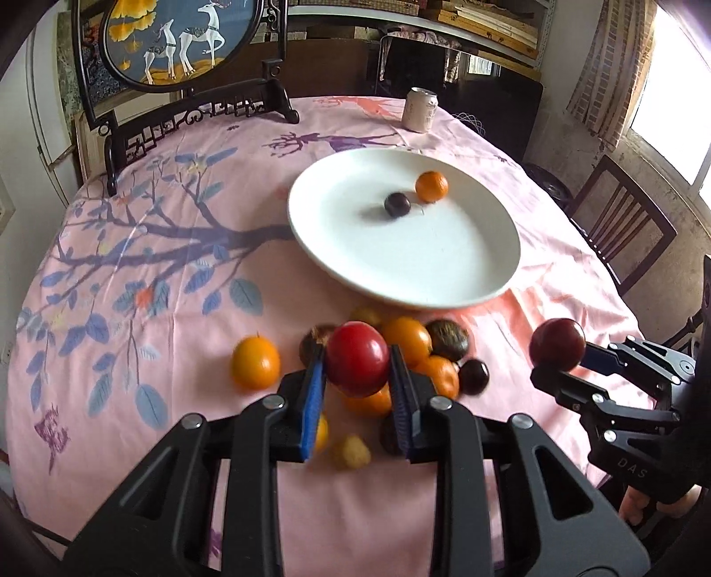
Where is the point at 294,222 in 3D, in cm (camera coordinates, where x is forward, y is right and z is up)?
(23.2, -5.4, 5.2)

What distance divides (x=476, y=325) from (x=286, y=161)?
0.32m

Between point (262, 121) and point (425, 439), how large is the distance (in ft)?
1.88

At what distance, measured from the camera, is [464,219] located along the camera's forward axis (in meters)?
0.31

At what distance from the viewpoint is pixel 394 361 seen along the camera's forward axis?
0.11m

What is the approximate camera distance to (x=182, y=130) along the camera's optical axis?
1.400 ft

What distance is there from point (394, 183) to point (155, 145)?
1.465ft

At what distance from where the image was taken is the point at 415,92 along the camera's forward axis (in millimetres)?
432

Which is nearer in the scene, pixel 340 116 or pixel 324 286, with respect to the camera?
pixel 324 286

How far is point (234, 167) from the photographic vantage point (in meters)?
0.33

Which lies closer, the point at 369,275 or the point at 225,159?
the point at 369,275

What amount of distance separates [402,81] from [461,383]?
321.1 centimetres

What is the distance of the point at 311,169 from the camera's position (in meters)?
0.29

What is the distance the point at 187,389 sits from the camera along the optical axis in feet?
0.55

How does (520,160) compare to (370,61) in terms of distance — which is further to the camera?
(520,160)

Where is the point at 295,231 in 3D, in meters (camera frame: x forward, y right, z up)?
(0.226, -0.051, 0.042)

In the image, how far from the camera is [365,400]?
155mm

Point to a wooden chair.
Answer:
(622, 231)

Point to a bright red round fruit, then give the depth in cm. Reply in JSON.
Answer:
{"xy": [358, 357], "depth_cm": 10.3}
